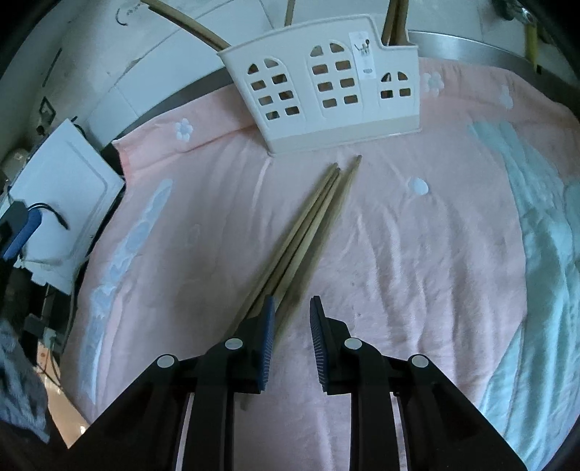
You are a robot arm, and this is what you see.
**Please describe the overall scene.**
A surface is covered by a wrinkled pink cloth with light blue areas, and a few slender wooden sticks lie across its middle. A white container with rectangular openings stands at the far side, with more sticks protruding from it. Two black gripper fingers extend into view from the bottom, and white tiles are visible in the background.

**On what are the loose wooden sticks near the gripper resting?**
On a pink cloth

**Give the depth of the spot at pixel [384, 414] relative to the camera.**
About 1.8in

**Is the pink towel at [417, 254] or the white holder at [326, 87] the nearer one?**
The pink towel

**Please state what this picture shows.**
The picture shows a black gripper reaching toward several thin wooden sticks on a pink cloth, with a white perforated container nearby.

**How far away from the viewer does the spot at pixel [336, 301] sit?**
About 5.6in

**The spot at pixel [167, 337] — depth?**
About 6.6in

